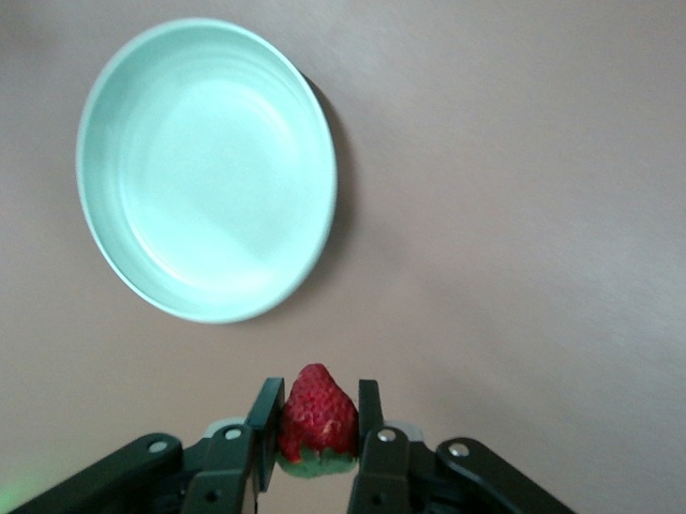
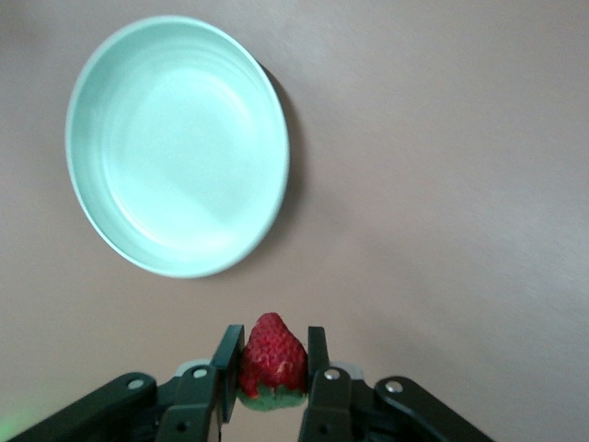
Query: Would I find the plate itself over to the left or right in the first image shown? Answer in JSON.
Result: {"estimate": "left"}
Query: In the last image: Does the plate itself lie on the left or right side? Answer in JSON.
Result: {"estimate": "left"}
